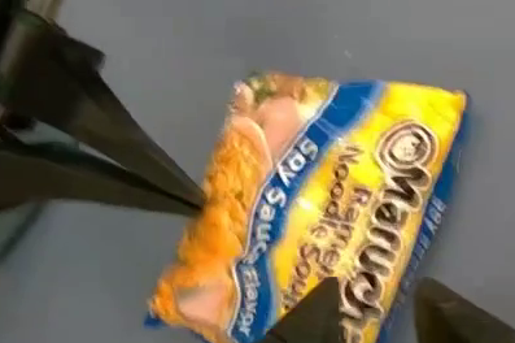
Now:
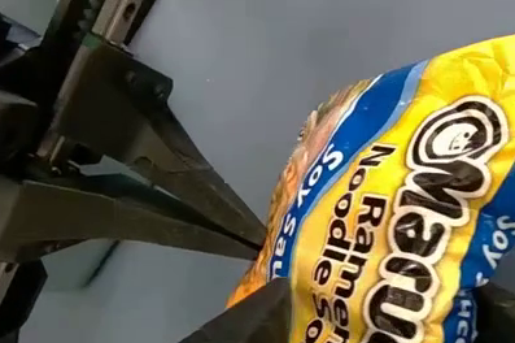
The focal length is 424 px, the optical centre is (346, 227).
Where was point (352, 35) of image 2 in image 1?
[249, 28]
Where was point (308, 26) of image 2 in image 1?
[209, 16]
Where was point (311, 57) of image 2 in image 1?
[214, 44]
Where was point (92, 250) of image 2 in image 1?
out of view
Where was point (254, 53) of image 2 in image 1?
[158, 37]
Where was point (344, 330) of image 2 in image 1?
moved
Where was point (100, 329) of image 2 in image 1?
[9, 301]
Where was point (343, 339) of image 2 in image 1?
moved
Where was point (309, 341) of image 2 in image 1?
moved
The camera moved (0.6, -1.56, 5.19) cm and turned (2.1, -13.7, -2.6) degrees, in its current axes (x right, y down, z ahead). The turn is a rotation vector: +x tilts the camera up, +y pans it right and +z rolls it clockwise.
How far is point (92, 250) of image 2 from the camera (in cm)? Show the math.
Match in image 1: out of view, so can't triangulate
Estimated depth ≈ 29.4 cm
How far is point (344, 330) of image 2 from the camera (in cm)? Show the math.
Match in image 1: it moved, so can't triangulate
Estimated depth ≈ 9.0 cm
